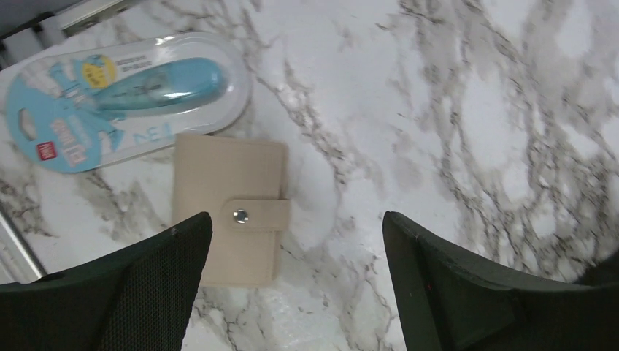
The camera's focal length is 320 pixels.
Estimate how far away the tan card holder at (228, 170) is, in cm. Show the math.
True span ≈ 10.3 cm
Edge pixels: (229, 285), (232, 139)
Span in pixels = √((232 - 229)² + (285 - 139)²) = 146 px
Depth = focal length × true span / span in pixels = 320 × 10.3 / 146 = 22.6 cm
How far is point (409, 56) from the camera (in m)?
0.240
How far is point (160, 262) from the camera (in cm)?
9.7
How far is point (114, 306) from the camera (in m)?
0.074
